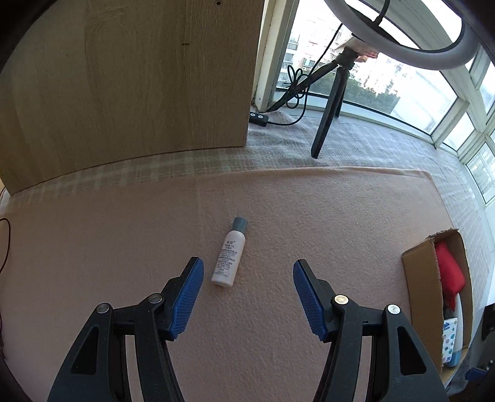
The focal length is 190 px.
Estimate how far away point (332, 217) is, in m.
0.235
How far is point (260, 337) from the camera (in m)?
0.155
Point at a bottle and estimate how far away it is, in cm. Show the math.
Pixel: (232, 247)
Endpoints: (221, 248), (241, 254)
Size in the image = √((241 - 221)² + (254 - 248)²) = 21 px
True size ≈ 2.0 cm
Depth = focal length · true size / size in the image = 190 · 2.0 / 21 = 18.1 cm
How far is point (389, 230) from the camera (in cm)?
24.1
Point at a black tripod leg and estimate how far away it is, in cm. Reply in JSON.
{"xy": [336, 95], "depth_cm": 24.1}
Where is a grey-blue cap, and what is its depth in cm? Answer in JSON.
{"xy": [239, 225], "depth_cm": 19.5}
